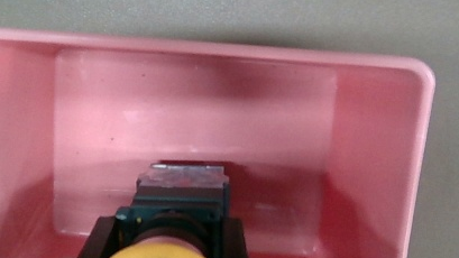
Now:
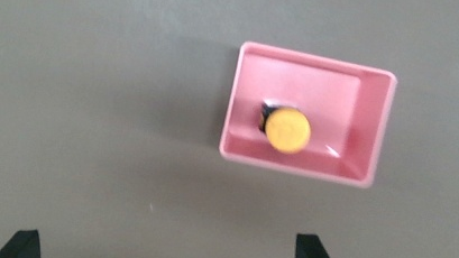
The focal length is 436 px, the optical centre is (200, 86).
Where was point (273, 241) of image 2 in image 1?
out of view
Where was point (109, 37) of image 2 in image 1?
out of view
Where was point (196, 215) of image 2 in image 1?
out of view
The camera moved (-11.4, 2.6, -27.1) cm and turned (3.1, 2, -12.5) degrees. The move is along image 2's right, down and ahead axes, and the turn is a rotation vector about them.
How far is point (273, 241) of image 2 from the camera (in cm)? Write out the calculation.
Match in image 1: out of view, so can't triangulate
Depth by eye ≈ 48.7 cm
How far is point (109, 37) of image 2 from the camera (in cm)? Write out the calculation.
Match in image 1: out of view, so can't triangulate
Depth by eye ≈ 47.1 cm
